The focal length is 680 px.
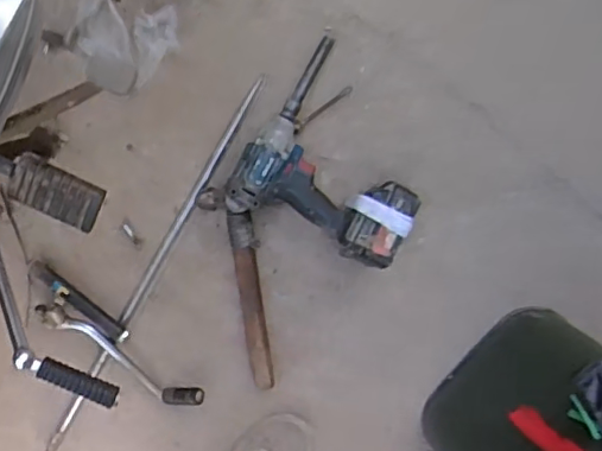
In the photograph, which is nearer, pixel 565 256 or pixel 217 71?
pixel 217 71

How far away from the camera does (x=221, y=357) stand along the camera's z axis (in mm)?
1044

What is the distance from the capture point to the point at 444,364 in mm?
1087

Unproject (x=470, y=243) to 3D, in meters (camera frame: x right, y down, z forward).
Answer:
(0.263, 0.029, 1.065)

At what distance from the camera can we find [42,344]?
1.024m

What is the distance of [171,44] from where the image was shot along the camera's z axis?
96.7cm

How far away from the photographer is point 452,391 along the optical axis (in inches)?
40.21

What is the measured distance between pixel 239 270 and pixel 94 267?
226 millimetres

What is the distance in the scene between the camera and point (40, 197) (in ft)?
2.212

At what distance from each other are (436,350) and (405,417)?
121 mm

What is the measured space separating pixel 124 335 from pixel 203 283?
14.1cm

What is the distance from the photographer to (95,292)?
1.026 meters

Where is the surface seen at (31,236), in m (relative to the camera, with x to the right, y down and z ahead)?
(-0.409, 0.017, 1.012)

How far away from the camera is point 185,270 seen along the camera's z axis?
40.71 inches

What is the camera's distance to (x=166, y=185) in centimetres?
101.3

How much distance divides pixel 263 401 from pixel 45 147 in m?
0.507

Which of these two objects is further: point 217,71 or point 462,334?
point 462,334

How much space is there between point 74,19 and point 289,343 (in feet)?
1.881

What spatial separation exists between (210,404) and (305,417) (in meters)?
0.150

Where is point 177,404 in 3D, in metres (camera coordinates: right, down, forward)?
(-0.190, 0.275, 1.037)

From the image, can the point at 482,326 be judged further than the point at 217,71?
Yes
